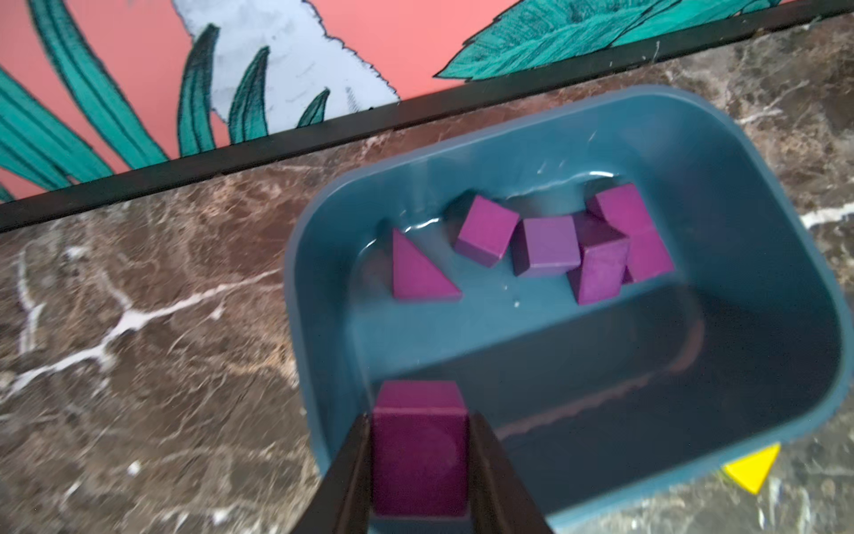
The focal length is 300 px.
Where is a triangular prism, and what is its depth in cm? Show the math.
Position in the image: (417, 273)
Edge pixels: (393, 296), (430, 260)
Span in pixels = sqrt((430 - 393)^2 + (296 - 260)^2) = 52 px
Physical span ≈ 2.9 cm
Depth = focal length * physical span / span in pixels = 300 * 2.9 / 52 = 16.7 cm
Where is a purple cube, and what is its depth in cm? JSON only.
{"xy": [417, 448], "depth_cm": 8.3}
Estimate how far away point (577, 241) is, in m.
0.18
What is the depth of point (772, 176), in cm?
14.8
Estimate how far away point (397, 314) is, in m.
0.20
